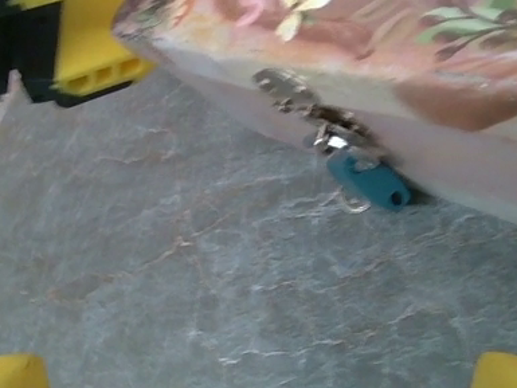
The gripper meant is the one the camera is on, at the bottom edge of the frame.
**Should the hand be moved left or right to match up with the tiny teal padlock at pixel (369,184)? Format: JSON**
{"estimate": "right"}

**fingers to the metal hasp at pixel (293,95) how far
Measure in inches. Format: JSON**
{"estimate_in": 2.8}

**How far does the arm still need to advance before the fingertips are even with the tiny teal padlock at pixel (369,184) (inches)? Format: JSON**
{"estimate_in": 3.4}

